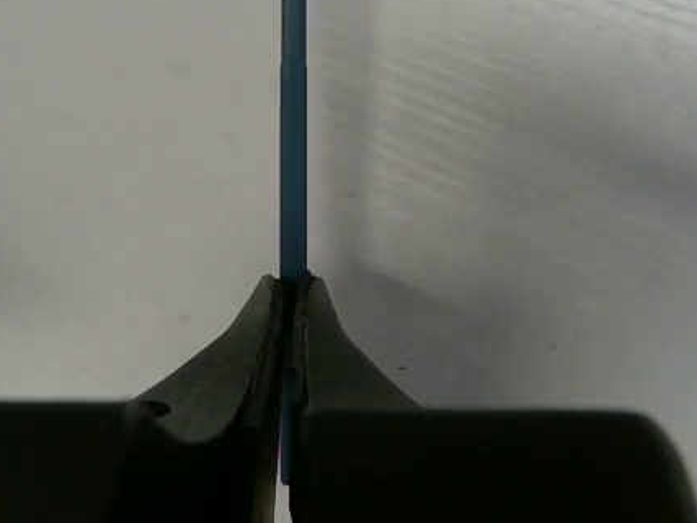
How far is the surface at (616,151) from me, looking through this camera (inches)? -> approx. 5.8 in
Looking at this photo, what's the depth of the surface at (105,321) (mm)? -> approx. 218 mm
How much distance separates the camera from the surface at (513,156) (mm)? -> approx. 156 mm
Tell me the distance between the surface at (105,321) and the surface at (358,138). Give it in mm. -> approx. 113 mm
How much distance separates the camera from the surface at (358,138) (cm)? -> approx. 16.7 cm
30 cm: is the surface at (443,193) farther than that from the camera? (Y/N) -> N
